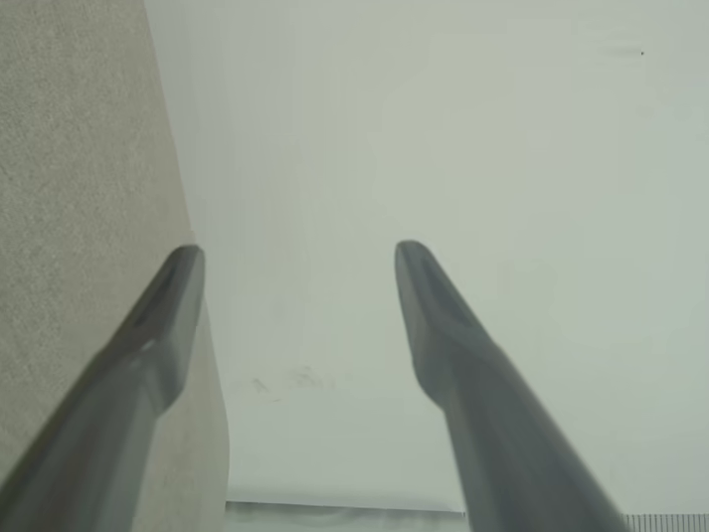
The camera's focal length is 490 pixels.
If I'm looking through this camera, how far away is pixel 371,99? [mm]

roughly 598 mm

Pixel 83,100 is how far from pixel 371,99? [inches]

roughly 16.6 in

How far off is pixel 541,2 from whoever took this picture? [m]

roughly 0.535 m

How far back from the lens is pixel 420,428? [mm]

roughly 1063 mm

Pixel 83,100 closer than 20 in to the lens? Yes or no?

yes

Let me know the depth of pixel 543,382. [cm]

roughly 96.8 cm

